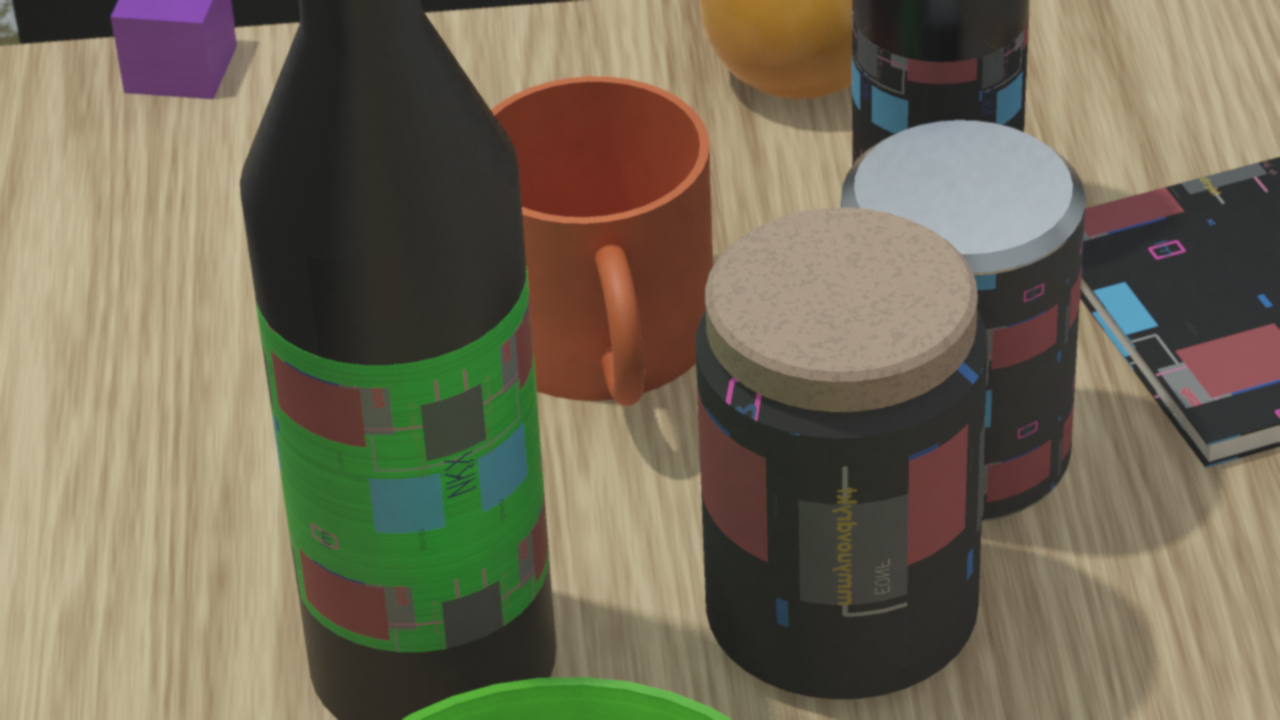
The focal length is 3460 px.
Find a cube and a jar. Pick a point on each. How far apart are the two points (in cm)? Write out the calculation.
Cube: pixel (173, 46), depth ~ 127.2 cm
Jar: pixel (841, 452), depth ~ 96.7 cm
Gap across the image ~ 26.8 cm
Depth gap = 127.2 - 96.7 = 30.5 cm
Distance = sqrt(gap across the image**2 + depth gap**2) = sqrt(26.8**2 + 30.5**2) = 40.6 cm
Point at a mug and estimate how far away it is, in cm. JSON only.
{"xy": [619, 266], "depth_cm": 109.5}
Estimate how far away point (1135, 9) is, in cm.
130.5
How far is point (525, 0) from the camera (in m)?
1.686
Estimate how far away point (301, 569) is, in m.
1.012
